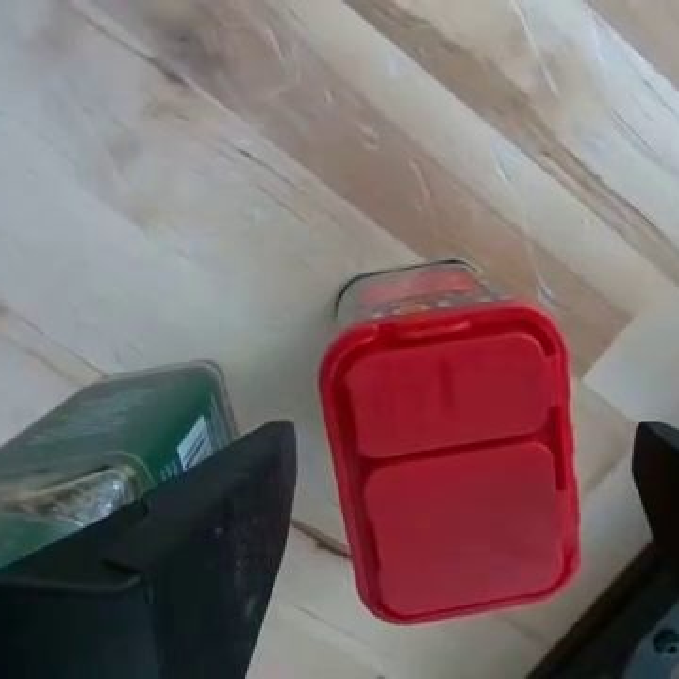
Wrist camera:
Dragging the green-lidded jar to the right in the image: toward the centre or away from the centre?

toward the centre

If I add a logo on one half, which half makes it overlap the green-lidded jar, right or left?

left

